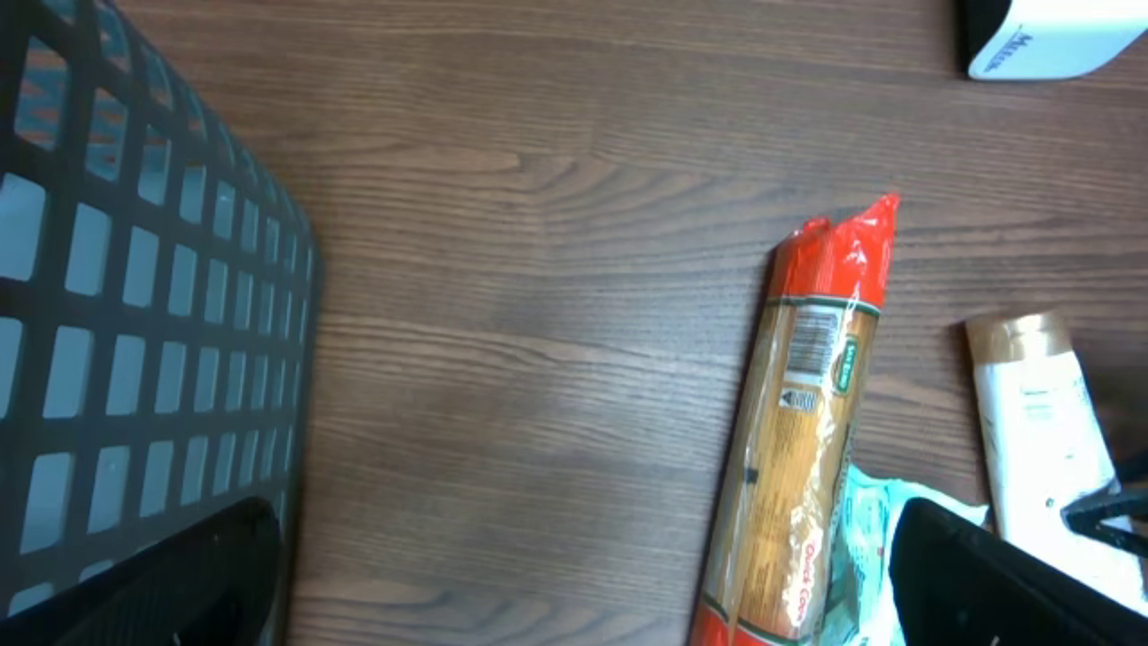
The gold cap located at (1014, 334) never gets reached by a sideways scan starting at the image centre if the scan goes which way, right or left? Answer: Left
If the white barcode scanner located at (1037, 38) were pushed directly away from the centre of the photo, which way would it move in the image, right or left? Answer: Right
